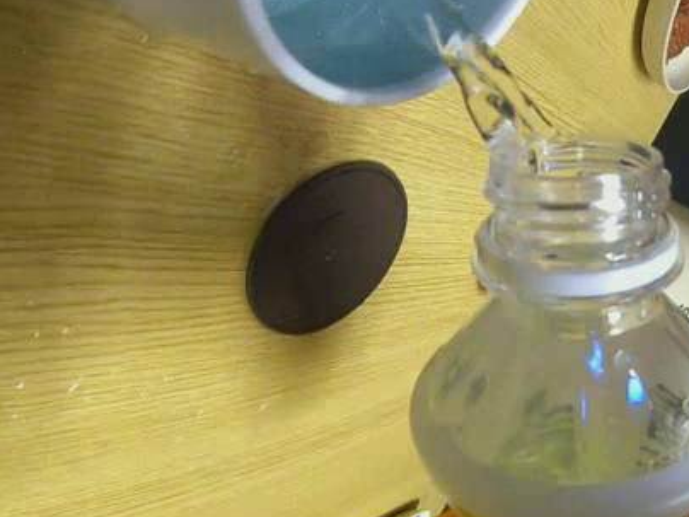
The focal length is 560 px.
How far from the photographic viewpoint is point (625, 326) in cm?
7.6

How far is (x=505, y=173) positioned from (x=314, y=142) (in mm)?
191

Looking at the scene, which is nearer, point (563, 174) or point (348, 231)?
point (563, 174)

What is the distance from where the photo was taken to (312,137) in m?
0.26

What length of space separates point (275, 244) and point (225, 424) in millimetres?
135

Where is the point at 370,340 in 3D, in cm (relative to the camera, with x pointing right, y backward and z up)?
(1.7, -39.2, -6.5)

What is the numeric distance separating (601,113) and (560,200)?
41.9 cm

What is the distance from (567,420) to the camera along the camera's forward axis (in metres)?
0.08

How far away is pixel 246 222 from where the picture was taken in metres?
0.26

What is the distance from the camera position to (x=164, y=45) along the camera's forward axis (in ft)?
0.61

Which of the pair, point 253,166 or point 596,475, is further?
point 253,166

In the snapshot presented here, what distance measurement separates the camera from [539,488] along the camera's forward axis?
0.248 ft

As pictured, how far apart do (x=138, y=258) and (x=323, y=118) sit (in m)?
0.11

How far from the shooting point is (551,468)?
0.07m

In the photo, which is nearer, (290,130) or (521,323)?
(521,323)

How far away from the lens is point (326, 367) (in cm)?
37.2

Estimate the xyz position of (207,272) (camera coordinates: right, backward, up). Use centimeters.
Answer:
(-6.7, -26.4, -0.7)
